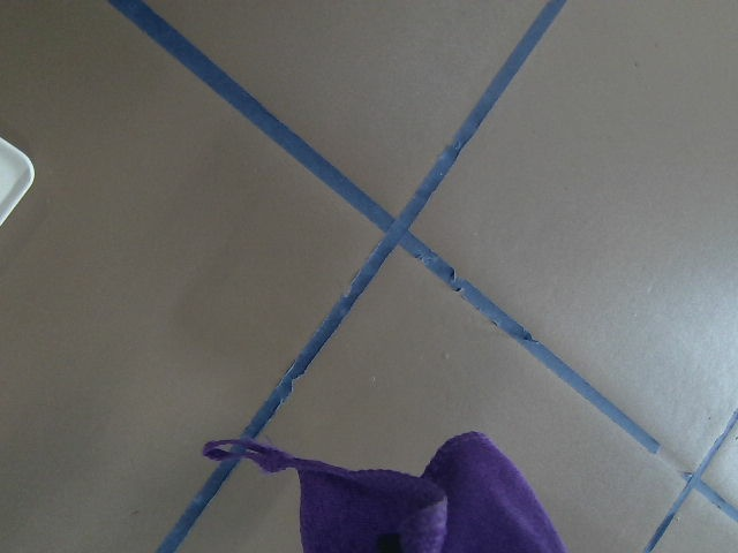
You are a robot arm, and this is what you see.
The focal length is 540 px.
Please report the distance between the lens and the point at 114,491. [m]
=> Depth: 0.278 m.
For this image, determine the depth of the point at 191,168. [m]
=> 0.257 m.
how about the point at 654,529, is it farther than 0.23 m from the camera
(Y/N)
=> Y
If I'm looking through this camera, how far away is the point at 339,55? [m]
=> About 0.273 m.
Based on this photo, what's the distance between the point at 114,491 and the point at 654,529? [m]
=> Best guess: 0.454 m.
